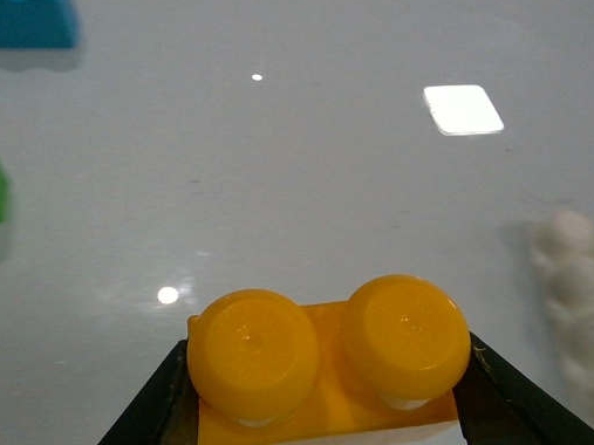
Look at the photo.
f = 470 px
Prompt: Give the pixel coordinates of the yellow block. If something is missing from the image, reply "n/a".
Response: (327, 361)

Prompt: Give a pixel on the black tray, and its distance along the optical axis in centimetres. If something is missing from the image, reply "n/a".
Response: n/a

